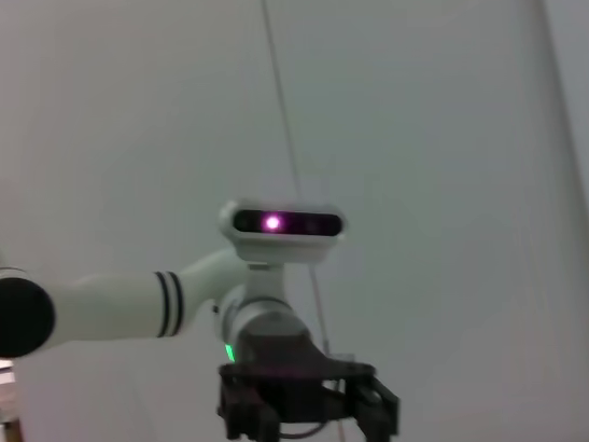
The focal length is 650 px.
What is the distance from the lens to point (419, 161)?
2.710 feet

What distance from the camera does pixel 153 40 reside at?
0.800 meters

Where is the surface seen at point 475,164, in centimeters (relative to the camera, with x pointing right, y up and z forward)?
(23.1, 7.2, 83.2)

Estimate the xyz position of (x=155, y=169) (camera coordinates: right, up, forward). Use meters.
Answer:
(-0.169, 0.062, 0.797)

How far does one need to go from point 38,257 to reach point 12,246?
32 mm

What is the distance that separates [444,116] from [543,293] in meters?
0.259

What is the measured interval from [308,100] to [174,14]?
0.629 feet

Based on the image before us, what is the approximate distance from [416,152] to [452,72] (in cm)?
11.3

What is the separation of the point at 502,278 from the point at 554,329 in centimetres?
9.3

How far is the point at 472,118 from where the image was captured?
834mm

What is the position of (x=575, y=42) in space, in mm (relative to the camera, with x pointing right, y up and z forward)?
(347, 220, 812)

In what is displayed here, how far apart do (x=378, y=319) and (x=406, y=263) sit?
3.12 inches

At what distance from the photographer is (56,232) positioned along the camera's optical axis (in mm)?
781

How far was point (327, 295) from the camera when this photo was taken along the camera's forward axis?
81.3 cm

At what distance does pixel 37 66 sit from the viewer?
791 mm

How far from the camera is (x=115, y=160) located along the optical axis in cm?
79.4

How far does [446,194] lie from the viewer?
32.62 inches

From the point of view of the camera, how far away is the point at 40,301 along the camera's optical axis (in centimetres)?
49.6
